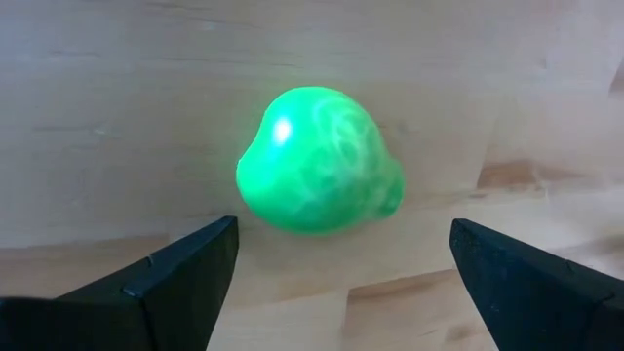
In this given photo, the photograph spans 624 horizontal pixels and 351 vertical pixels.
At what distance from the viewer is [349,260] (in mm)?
126

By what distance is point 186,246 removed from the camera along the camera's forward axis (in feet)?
0.260

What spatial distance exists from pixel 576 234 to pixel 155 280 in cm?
21.2

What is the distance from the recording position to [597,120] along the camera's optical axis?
14.3cm

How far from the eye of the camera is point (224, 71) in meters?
0.084

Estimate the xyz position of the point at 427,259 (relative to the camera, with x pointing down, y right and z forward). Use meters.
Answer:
(0.037, 0.051, 0.142)

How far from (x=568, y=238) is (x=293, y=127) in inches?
7.08

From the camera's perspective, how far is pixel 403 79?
0.336ft

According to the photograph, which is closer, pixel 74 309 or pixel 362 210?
pixel 74 309

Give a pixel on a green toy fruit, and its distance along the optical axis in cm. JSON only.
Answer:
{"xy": [317, 160], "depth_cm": 8.0}

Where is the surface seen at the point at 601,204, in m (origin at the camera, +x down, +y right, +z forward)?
(0.014, 0.157, 0.171)

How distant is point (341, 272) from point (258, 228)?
4.2 cm

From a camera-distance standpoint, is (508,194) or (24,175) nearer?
(24,175)

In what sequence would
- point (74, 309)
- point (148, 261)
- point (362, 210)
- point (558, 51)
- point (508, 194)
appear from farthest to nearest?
1. point (508, 194)
2. point (558, 51)
3. point (362, 210)
4. point (148, 261)
5. point (74, 309)

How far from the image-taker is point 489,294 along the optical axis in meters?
0.083

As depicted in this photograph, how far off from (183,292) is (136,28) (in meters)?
0.063

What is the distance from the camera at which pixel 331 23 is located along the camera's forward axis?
0.291ft

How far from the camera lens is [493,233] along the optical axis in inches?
3.48
